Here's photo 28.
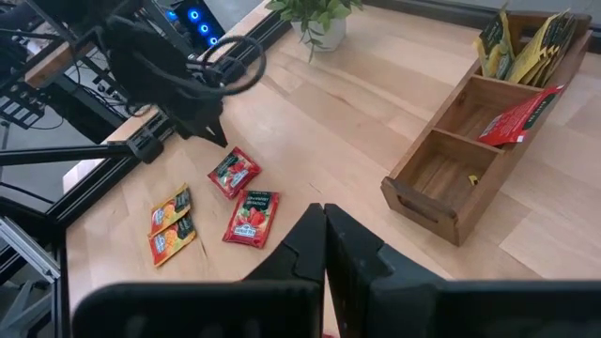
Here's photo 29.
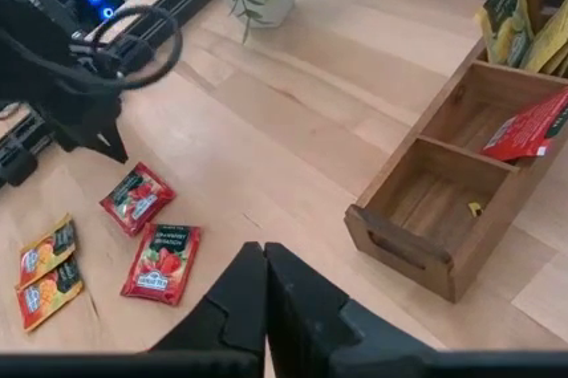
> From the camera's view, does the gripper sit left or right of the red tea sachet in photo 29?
left
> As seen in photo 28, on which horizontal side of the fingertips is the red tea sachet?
right
